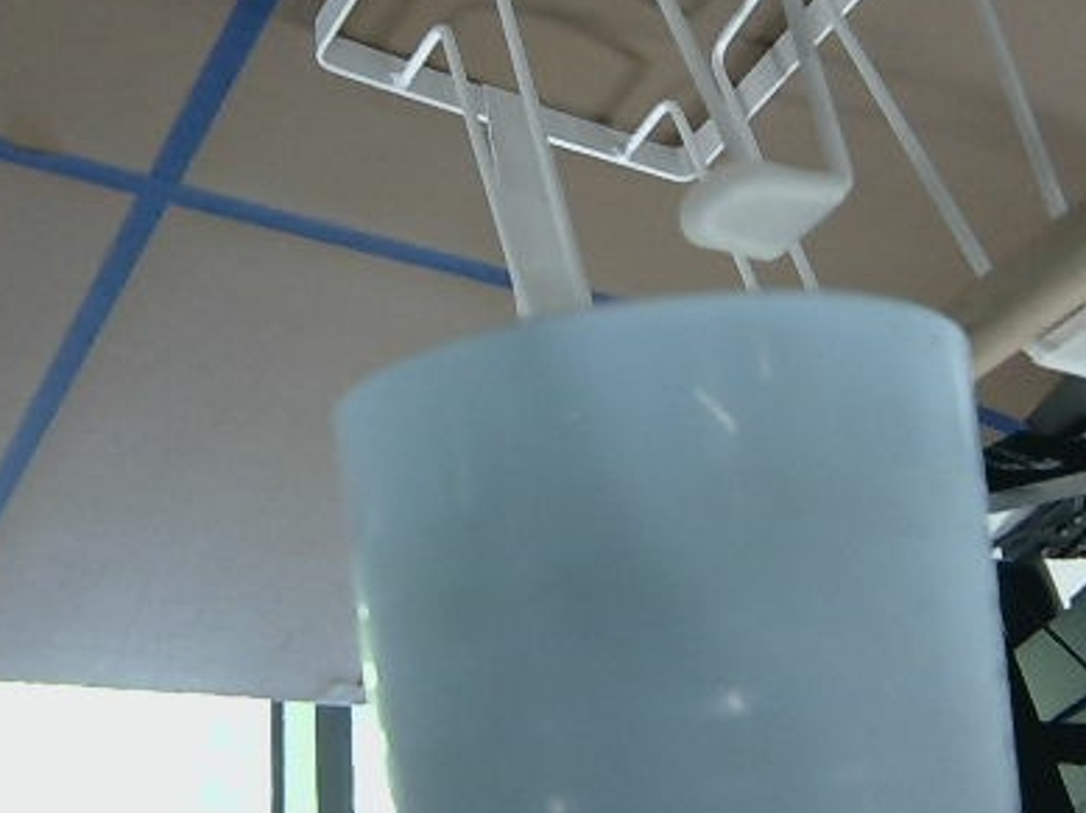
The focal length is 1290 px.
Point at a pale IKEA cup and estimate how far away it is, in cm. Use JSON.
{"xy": [679, 593], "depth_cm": 10.0}
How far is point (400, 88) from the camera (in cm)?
36.8
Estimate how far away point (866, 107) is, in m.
0.425
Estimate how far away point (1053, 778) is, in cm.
65.1
